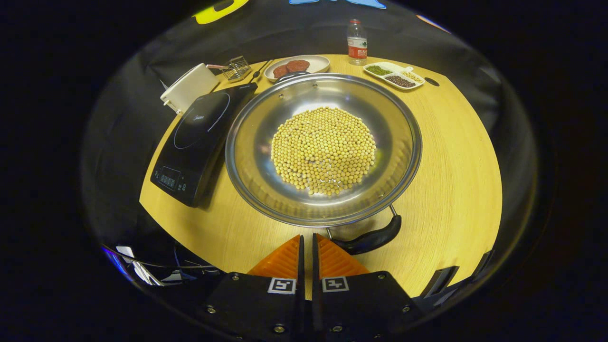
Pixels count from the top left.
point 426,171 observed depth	7.5 inches
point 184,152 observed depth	9.7 inches
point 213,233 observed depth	8.9 inches
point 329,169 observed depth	8.2 inches
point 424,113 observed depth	9.2 inches
